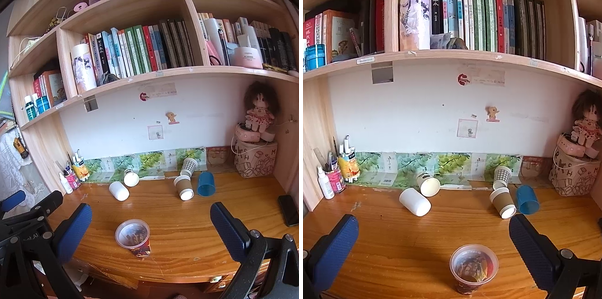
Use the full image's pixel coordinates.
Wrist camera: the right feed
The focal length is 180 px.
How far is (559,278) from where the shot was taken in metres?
0.050

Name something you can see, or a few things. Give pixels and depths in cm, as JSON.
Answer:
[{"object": "wooden desk", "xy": [402, 241], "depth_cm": 43.4}, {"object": "brown paper cup", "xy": [503, 203], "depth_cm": 52.7}, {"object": "checked cup", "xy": [501, 176], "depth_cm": 65.1}, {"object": "printed box", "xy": [575, 170], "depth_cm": 58.0}, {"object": "white paper cup", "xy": [428, 184], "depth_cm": 59.9}, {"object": "printed plastic cup", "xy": [473, 268], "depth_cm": 33.9}]

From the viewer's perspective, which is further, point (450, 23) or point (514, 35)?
point (514, 35)

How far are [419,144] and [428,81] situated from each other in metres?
0.246

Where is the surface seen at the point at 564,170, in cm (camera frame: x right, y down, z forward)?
(44.9, 7.3, 61.2)

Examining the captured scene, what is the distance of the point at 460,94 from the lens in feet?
2.036

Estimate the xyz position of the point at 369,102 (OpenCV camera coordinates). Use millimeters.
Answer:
(-313, -187, 622)

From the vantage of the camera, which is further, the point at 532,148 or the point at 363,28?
the point at 532,148

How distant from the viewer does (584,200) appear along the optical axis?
60.0 cm

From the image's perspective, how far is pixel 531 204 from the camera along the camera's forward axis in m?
0.567

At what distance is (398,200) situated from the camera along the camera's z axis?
23.28 inches

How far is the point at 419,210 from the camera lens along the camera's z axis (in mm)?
507

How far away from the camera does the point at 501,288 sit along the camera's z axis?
0.316 metres

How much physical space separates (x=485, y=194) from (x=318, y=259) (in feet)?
2.060

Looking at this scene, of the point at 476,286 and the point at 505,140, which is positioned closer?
the point at 476,286

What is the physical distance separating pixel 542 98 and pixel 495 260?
0.585 metres

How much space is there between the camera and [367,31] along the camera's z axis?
388 millimetres

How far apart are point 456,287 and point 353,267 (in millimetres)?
261
